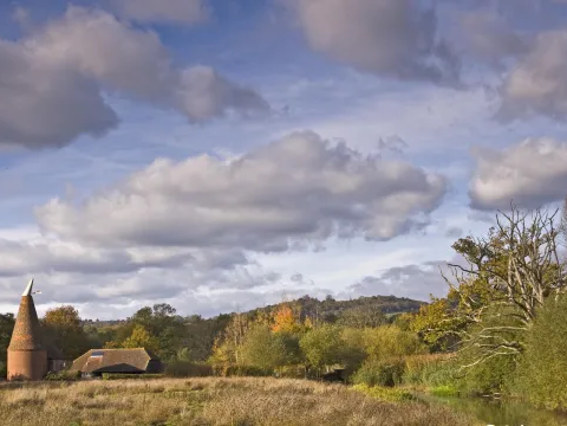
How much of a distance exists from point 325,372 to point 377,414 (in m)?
44.5

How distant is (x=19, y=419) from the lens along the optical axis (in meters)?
21.5

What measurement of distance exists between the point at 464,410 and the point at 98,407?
53.0ft

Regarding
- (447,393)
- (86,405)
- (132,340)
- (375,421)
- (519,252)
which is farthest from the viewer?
(132,340)

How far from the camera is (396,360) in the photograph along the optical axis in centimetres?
5649

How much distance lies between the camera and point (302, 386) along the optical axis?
128ft

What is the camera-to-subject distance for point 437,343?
65187mm

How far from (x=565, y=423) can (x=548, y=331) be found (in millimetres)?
3547

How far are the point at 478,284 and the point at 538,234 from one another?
49.5 feet

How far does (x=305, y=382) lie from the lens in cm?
4243

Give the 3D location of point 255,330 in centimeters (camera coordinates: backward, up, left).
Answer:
(-6566, -1102, 261)

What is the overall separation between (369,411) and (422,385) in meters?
26.3

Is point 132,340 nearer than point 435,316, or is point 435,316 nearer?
point 435,316

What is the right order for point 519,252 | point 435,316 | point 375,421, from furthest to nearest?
1. point 435,316
2. point 519,252
3. point 375,421

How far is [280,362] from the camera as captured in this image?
211ft

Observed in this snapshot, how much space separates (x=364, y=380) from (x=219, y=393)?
23.0m

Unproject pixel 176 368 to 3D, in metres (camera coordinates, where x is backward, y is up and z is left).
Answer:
(-61.04, -13.56, 9.34)

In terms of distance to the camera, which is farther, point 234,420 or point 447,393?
point 447,393

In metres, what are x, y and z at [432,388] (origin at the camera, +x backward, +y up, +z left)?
(-45.75, -11.42, -9.73)

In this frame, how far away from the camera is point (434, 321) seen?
56.5m

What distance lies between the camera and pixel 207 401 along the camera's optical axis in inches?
1143

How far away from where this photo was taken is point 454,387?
142 ft

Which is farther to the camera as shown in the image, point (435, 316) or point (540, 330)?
point (435, 316)
